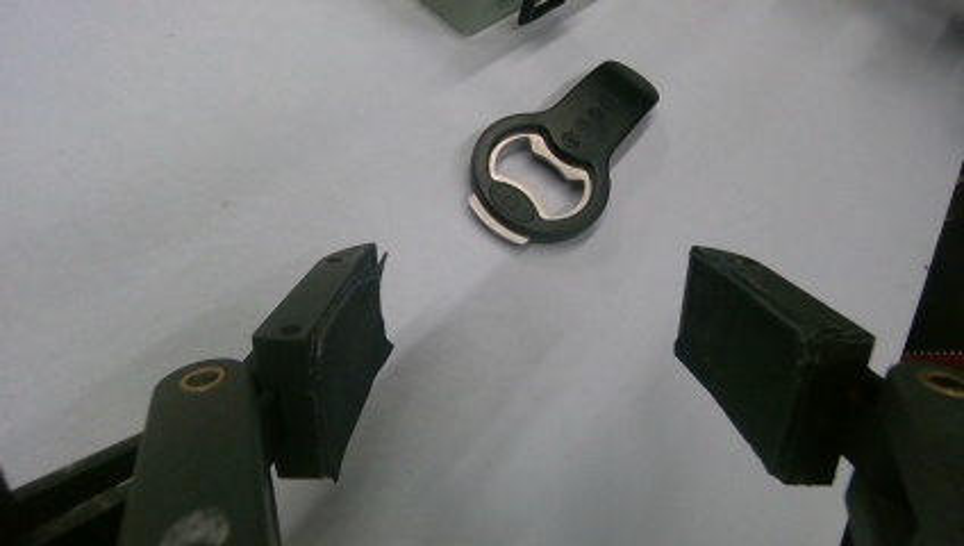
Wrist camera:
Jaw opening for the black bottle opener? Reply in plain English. Something like 40 millimetres.
